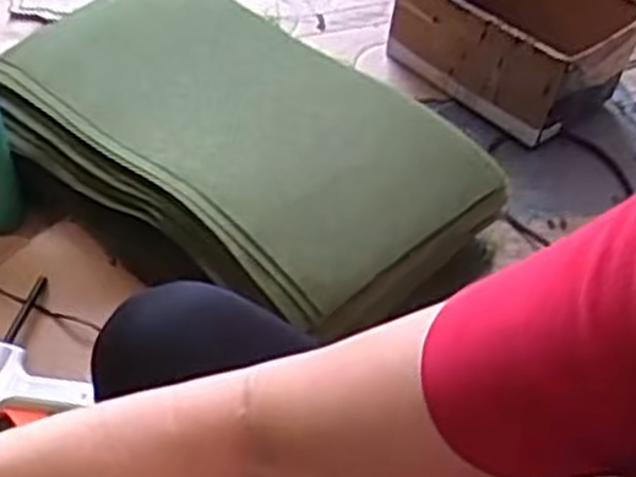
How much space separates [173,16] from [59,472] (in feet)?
2.97

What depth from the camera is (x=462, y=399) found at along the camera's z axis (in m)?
0.32

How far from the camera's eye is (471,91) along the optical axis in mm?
1362

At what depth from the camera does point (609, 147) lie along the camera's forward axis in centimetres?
131.5

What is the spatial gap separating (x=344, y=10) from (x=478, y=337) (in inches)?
48.63

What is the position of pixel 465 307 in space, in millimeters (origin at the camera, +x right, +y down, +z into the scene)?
(51, 26, 336)

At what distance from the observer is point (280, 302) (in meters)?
0.93

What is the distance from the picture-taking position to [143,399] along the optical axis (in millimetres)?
398

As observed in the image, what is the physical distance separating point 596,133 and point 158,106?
24.03 inches

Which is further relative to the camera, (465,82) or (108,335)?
(465,82)

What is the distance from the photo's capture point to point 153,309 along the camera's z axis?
579 millimetres

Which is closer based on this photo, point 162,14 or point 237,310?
point 237,310

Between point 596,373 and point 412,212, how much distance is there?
2.414 ft

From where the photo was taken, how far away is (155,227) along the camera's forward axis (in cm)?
100.0

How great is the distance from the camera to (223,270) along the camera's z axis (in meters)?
0.96

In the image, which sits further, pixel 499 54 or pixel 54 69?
pixel 499 54

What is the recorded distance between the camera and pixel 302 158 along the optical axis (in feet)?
3.42

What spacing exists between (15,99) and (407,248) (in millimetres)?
507

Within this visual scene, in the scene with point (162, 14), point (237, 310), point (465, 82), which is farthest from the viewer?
point (465, 82)

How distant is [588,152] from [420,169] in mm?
341

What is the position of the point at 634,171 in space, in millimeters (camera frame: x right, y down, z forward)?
(403, -80, 1288)

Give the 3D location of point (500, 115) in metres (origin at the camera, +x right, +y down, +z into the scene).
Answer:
(0.243, -0.162, 1.342)

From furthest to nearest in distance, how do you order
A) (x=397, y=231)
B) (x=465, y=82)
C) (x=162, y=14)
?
1. (x=465, y=82)
2. (x=162, y=14)
3. (x=397, y=231)
